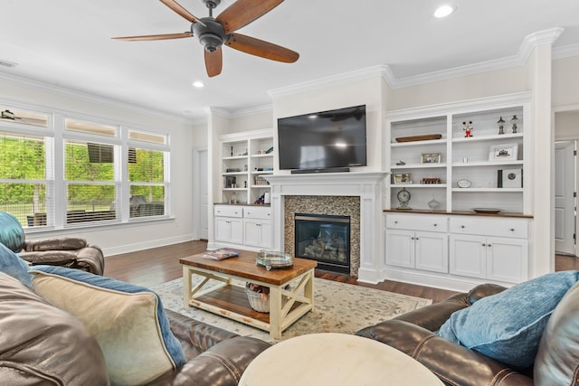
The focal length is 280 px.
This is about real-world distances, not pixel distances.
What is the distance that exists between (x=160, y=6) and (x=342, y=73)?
2266 mm

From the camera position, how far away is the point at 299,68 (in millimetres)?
3621

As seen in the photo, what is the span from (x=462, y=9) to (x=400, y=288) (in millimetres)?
2893

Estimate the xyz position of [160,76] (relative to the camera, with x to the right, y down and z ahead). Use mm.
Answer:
(-1787, -1618, 3893)

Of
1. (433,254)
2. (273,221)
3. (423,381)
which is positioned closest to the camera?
(423,381)

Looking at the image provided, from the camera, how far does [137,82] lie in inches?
162

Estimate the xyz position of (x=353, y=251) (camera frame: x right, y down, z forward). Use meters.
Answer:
(0.86, 0.79, 3.79)

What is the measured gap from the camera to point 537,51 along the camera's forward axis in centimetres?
291

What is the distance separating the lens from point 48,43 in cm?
300

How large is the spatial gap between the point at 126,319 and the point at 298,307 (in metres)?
2.01

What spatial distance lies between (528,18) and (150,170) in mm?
5979

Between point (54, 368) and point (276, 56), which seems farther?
point (276, 56)

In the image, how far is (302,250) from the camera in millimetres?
4254

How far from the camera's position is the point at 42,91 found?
13.6 feet

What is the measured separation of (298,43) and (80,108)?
3821mm

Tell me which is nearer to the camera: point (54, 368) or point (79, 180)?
point (54, 368)

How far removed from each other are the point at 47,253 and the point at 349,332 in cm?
260

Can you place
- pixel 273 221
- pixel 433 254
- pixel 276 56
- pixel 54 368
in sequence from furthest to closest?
pixel 273 221
pixel 433 254
pixel 276 56
pixel 54 368

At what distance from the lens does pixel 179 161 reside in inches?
241

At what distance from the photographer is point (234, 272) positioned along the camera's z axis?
2.31m

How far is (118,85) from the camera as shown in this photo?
4211 millimetres

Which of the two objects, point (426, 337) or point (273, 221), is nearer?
point (426, 337)

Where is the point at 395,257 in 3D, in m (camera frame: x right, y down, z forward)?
(1.37, 0.83, 3.63)
